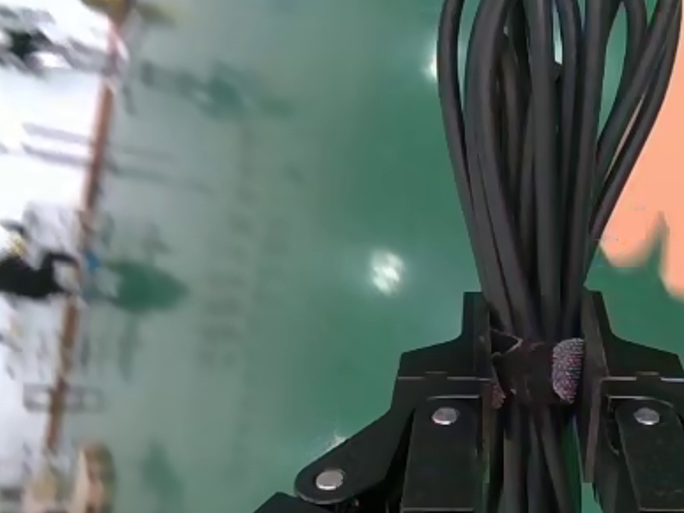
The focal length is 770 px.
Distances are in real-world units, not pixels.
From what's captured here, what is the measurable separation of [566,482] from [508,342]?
0.030 meters

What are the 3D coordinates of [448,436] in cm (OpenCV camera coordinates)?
(1.6, 2.7, 11.5)

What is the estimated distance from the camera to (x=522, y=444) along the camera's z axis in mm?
146

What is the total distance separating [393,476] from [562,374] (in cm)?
4.8

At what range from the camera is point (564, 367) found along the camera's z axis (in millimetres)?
145

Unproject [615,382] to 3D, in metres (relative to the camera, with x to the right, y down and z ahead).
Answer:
(0.047, 0.022, 0.127)

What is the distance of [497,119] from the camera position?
0.147m

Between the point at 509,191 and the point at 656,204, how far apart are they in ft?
1.224

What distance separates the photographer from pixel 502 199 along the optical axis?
0.147 m

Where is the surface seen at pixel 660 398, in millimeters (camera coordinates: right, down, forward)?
(53, 24, 121)

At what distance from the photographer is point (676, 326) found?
0.464m

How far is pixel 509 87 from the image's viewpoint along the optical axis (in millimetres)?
147

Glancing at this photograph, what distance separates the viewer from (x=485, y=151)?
0.146 meters

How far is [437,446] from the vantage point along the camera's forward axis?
4.41 inches

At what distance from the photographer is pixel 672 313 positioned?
1.544 feet
